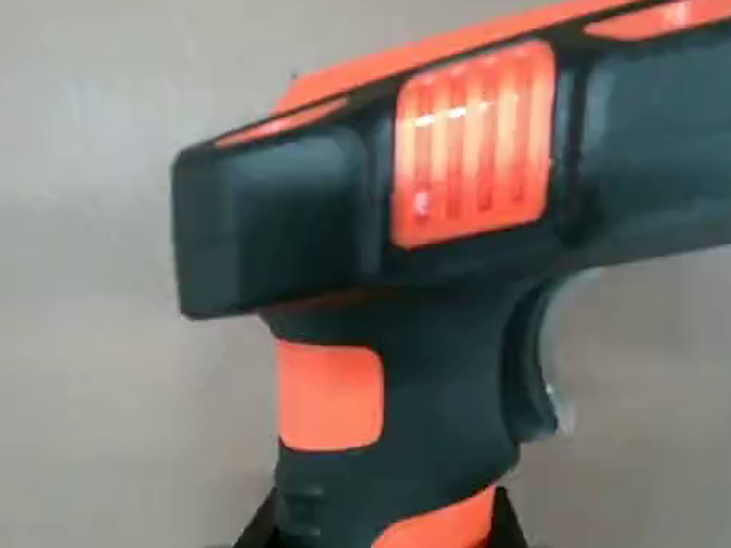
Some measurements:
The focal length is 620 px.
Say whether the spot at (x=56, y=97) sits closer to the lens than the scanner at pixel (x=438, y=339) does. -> No
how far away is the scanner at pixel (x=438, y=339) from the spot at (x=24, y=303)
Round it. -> I'd say 13 centimetres.
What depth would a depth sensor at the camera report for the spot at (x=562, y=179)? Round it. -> The depth is 8 centimetres.
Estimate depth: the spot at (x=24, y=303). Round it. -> Around 18 centimetres.
